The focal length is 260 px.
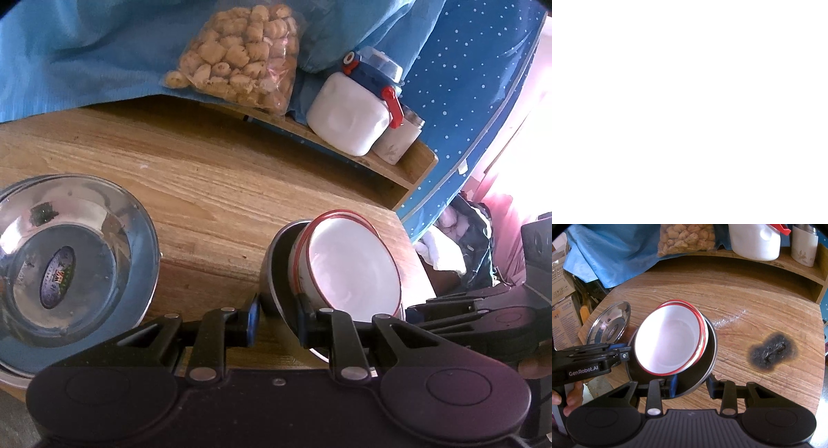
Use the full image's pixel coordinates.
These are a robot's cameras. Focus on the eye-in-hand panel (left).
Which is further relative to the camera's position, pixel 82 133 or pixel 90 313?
pixel 82 133

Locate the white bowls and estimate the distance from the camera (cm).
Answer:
(352,264), 17.9 cm

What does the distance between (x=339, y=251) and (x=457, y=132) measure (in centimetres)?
45.8

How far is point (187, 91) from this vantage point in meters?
0.262

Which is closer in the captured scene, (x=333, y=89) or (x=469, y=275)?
(x=333, y=89)

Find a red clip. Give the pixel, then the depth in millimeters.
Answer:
[394, 108], 287 millimeters

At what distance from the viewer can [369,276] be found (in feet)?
0.582

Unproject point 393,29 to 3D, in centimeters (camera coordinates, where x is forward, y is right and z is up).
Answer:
(26.4, 17.3, 31.3)

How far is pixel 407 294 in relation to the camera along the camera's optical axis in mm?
299

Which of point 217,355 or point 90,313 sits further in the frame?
point 90,313

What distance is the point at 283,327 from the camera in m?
0.132

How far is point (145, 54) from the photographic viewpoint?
0.893 ft

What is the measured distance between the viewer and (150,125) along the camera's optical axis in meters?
0.298

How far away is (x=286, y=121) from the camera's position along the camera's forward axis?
328mm

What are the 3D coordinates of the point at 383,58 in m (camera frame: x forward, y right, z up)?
(0.260, 0.138, 0.238)

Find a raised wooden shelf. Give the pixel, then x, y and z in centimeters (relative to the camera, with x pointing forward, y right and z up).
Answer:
(410, 165), at (42.1, 24.5, 13.3)

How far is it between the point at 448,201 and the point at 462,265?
89.3 cm

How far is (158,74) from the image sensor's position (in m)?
0.251

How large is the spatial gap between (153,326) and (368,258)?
151 mm

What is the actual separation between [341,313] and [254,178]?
250 millimetres

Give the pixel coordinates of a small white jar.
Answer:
[396, 138]
